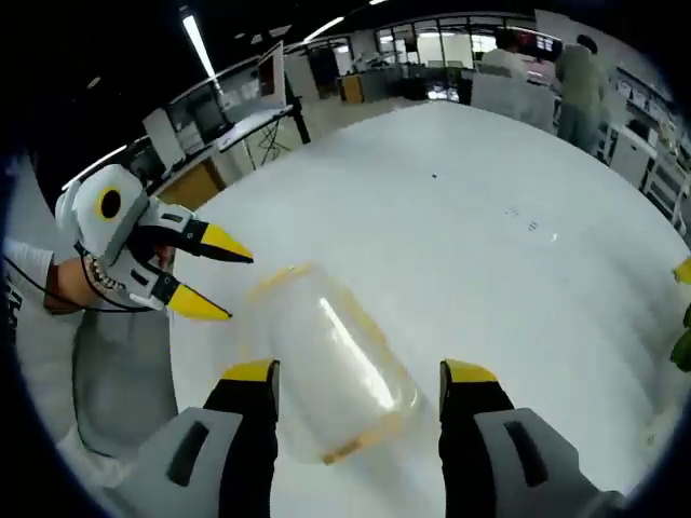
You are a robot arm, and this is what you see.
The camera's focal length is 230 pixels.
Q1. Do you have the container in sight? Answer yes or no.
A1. yes

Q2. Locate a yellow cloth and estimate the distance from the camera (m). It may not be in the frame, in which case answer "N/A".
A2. N/A

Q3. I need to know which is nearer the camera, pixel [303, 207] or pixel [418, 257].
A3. The closer one is pixel [418, 257].

